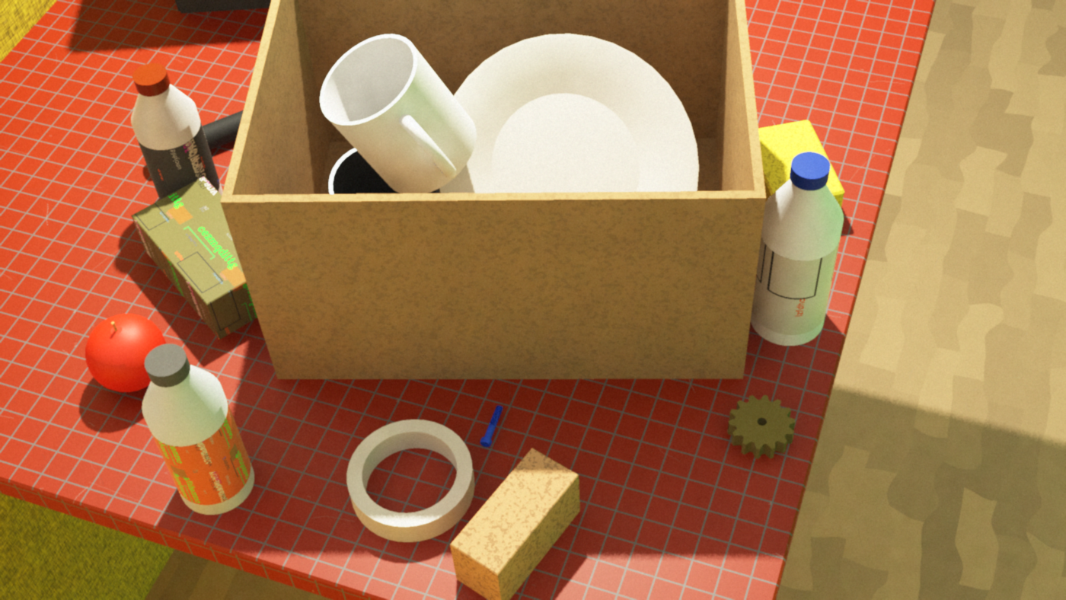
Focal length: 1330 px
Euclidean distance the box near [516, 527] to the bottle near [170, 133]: 0.5 metres
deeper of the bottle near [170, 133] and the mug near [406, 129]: The bottle
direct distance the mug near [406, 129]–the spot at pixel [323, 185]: 0.3 metres
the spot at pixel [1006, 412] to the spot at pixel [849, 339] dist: 0.3 metres
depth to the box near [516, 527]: 1.0 metres
